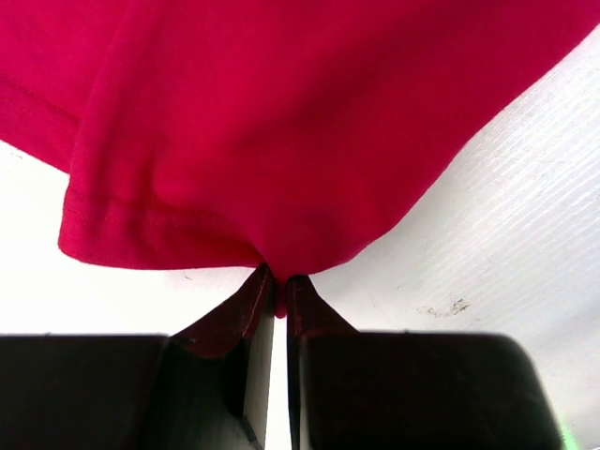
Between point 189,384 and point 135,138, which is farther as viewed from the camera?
point 135,138

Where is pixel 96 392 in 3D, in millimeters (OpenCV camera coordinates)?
(-18, 14, 32)

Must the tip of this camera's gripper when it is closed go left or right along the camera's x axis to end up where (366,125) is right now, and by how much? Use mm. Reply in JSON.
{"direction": "right", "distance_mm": 28}

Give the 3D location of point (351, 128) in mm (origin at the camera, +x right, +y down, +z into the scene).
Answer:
(18, -33, 119)

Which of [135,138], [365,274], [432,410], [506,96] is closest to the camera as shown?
[432,410]

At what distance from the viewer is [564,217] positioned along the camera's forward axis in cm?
12.7

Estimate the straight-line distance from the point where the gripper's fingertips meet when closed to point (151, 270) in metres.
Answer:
0.064

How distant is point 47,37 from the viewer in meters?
0.113

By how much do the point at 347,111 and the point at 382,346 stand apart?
0.096 m

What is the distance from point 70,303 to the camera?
190 mm

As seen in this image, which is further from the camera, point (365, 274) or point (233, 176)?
point (365, 274)

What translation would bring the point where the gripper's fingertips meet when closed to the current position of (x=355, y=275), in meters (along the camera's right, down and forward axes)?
(0.031, 0.002, 0.005)

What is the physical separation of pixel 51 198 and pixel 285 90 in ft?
0.362

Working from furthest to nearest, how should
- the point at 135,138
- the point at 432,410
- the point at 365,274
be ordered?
the point at 365,274 > the point at 135,138 > the point at 432,410

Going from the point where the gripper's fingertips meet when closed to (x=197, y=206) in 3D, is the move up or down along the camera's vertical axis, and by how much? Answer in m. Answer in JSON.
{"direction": "up", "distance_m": 0.026}

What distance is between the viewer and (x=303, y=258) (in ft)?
0.466

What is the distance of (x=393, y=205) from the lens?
129mm

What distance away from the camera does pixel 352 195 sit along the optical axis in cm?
12.8

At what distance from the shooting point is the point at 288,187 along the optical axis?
130 mm

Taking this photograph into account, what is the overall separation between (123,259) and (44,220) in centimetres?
4.3

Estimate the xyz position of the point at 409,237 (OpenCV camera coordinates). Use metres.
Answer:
(0.043, 0.003, 0.140)

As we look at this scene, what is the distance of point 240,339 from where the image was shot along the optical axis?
78mm

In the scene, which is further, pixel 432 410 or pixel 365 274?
pixel 365 274

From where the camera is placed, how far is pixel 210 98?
11.7 centimetres

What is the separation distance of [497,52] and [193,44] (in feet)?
0.284

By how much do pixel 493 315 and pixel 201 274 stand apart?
130 millimetres

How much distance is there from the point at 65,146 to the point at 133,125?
31 mm
